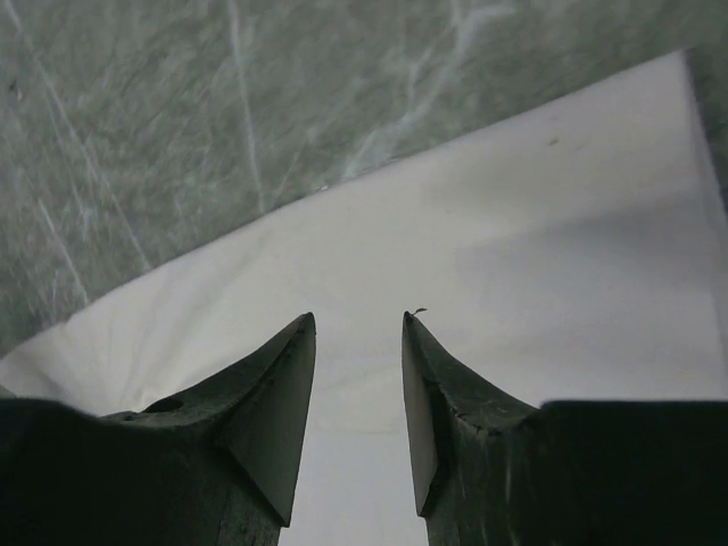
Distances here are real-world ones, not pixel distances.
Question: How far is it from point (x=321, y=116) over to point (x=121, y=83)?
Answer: 157 millimeters

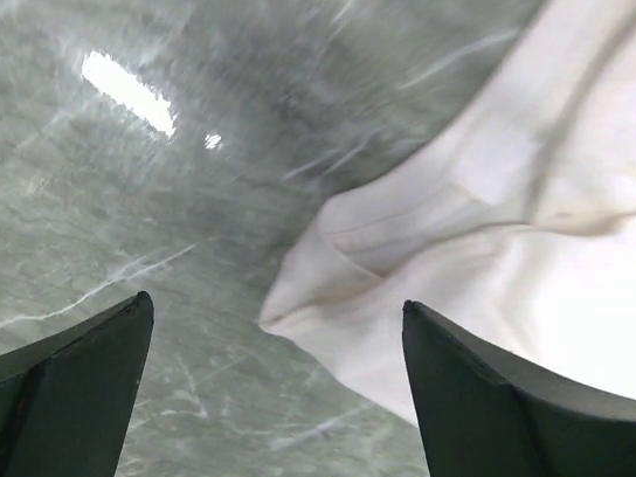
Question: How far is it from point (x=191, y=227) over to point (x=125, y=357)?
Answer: 78 millimeters

